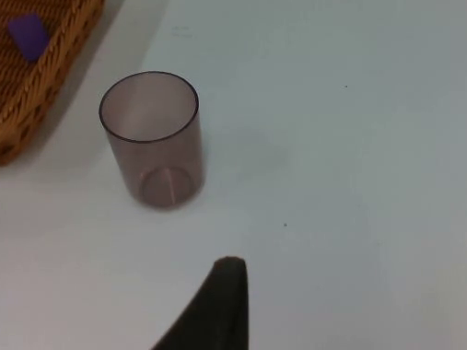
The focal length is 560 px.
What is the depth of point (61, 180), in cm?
46.8
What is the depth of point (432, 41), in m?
0.60
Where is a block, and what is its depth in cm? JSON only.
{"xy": [27, 36], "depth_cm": 52.6}
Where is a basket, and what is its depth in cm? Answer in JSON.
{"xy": [71, 46], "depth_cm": 50.8}
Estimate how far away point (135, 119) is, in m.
0.43
